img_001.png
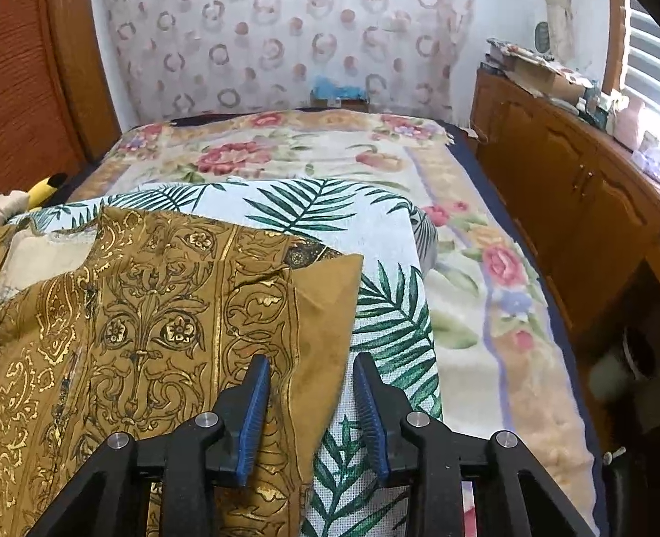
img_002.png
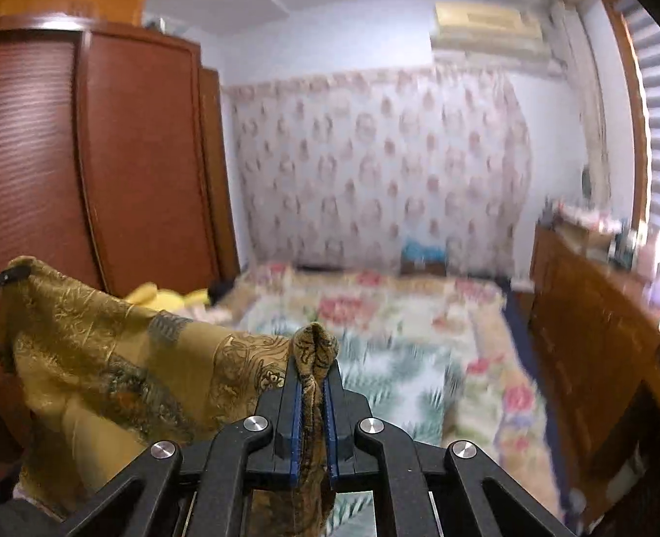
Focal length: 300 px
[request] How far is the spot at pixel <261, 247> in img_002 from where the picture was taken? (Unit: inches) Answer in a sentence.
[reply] The estimated depth of the spot at pixel <261, 247> in img_002 from the camera is 105 in.
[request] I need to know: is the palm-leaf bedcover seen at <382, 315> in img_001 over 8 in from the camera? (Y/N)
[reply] N
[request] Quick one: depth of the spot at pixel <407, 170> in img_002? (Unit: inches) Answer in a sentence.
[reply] The scene depth at the spot at pixel <407, 170> in img_002 is 83 in.
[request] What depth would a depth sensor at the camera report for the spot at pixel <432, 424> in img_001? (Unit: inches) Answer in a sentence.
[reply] The spot at pixel <432, 424> in img_001 lies at roughly 3 in from the camera.
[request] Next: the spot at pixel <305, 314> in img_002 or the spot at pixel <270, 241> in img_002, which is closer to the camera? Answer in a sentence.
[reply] Of the two, the spot at pixel <305, 314> in img_002 and the spot at pixel <270, 241> in img_002, the one nearest the camera is the spot at pixel <305, 314> in img_002.
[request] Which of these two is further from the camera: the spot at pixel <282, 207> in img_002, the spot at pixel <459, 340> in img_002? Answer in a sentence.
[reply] Out of the spot at pixel <282, 207> in img_002 and the spot at pixel <459, 340> in img_002, the one further from the camera is the spot at pixel <282, 207> in img_002.
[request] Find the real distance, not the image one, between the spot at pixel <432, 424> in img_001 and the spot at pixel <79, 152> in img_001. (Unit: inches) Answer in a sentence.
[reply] The vector from the spot at pixel <432, 424> in img_001 to the spot at pixel <79, 152> in img_001 has a length of 60 in.
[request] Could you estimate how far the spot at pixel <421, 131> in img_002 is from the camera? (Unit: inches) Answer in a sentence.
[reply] The distance between the lens and the spot at pixel <421, 131> in img_002 is 78 in.
